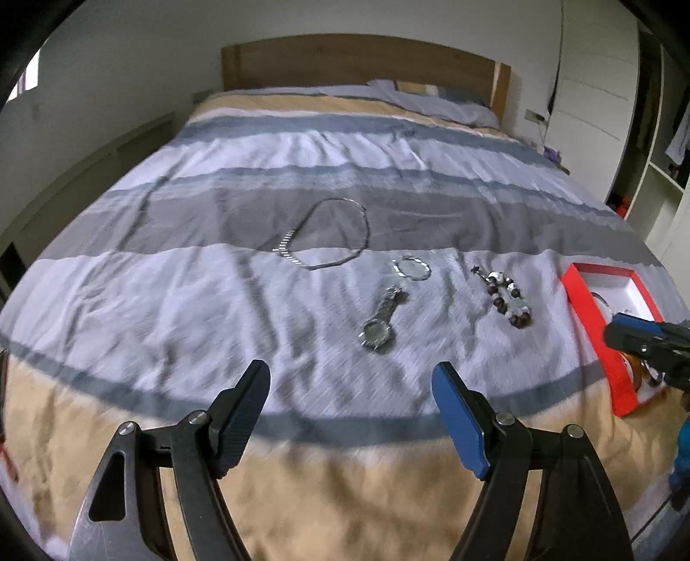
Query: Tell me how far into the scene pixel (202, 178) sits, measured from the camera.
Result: roughly 424mm
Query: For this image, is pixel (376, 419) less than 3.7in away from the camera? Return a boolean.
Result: false
